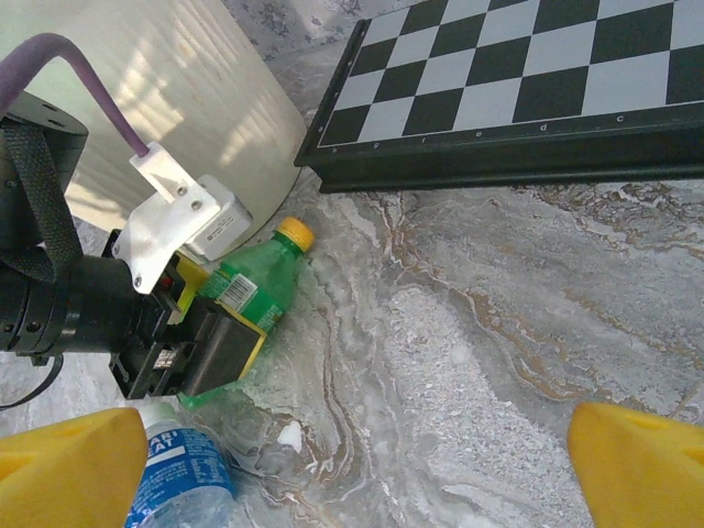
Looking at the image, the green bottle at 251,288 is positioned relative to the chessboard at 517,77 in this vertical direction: down.
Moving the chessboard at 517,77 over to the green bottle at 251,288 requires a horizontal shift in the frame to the left.
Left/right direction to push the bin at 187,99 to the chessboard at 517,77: right.
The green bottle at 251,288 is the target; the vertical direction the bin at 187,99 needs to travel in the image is down.
